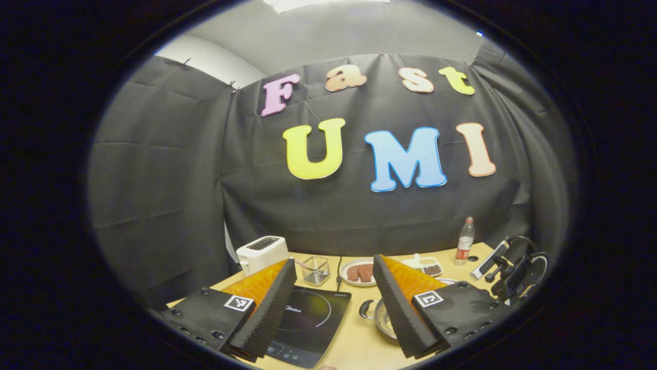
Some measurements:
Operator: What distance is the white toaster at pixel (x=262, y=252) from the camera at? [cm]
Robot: 55.0 centimetres.
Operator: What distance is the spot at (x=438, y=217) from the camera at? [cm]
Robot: 64.4 centimetres.
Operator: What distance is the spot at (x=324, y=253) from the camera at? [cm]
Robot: 81.5 centimetres.
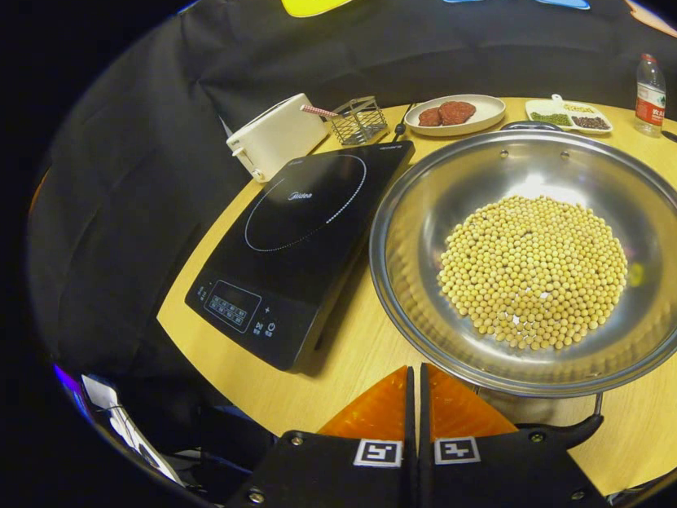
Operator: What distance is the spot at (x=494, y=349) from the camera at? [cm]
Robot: 15.2 centimetres.
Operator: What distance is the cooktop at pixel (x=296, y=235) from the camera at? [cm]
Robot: 30.4 centimetres.
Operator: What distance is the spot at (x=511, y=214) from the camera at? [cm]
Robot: 21.6 centimetres.
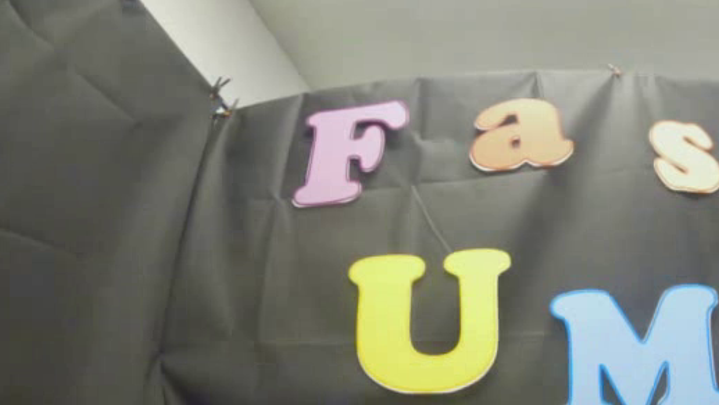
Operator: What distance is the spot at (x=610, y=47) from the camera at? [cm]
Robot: 222.9 centimetres.
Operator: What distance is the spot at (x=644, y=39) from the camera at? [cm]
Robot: 207.8 centimetres.
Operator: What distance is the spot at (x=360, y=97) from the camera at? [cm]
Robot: 138.3 centimetres.
